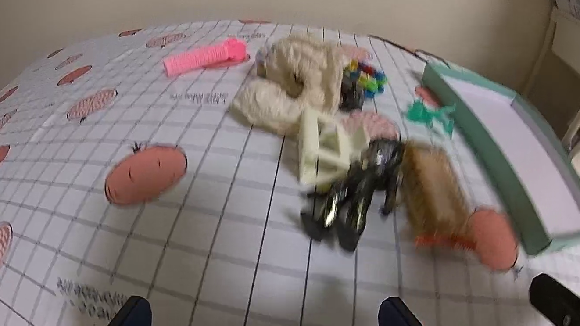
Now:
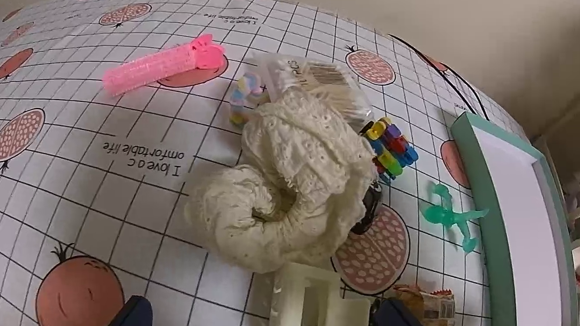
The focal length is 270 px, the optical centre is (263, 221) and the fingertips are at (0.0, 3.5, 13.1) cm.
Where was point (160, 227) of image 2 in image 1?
[215, 125]
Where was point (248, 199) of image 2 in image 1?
[274, 86]
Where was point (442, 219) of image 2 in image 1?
[422, 117]
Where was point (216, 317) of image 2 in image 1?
[258, 162]
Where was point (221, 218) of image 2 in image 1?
[258, 92]
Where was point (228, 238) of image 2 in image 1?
[265, 99]
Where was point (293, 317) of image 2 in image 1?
[312, 132]
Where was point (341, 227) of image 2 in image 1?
[333, 89]
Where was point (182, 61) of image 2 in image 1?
[219, 52]
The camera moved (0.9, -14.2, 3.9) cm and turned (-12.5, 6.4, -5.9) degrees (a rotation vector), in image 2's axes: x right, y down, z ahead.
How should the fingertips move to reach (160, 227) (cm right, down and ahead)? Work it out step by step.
Match in image 1: (215, 125)
Lens distortion: small
With the camera's turn undone = (215, 125) rotated by (12.5, -6.4, 5.9) degrees = (191, 41)
Parallax in y = 41 - 227 = -186 px
Pixels from centre = 41 - 221 = -180 px
Depth = (focal length * move down - pixels from centre * move ahead) / parallax = (270 * (-14.2) - (-180) * 3.9) / (-186) = (-3834 - (-702)) / (-186) = -3132 / (-186) = 16.8 cm
Right of the camera ~ -6.7 cm
Down from the camera ~ 0.4 cm
From the fingertips = (right, down, depth) - fingertips = (-6.7, 0.4, 16.8) - (0.0, 3.5, 13.1) = (-6.7, -3.1, 3.7) cm
Would the fingertips close on that exact spot? no
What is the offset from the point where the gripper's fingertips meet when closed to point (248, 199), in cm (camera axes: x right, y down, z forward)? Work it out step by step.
Match in image 1: (274, 86)
Lens distortion: too large to triangulate
Depth ~ 13.6 cm
Right of the camera = (x - centre x) * depth / focal length = (248 - 263) * 13.6 / 270 = -0.8 cm
Down from the camera = (y - centre y) * depth / focal length = (199 - 221) * 13.6 / 270 = -1.1 cm
From the fingertips = (right, down, depth) - fingertips = (-0.8, -1.1, 13.6) - (0.0, 3.5, 13.1) = (-0.8, -4.6, 0.5) cm
Would the fingertips close on that exact spot? no
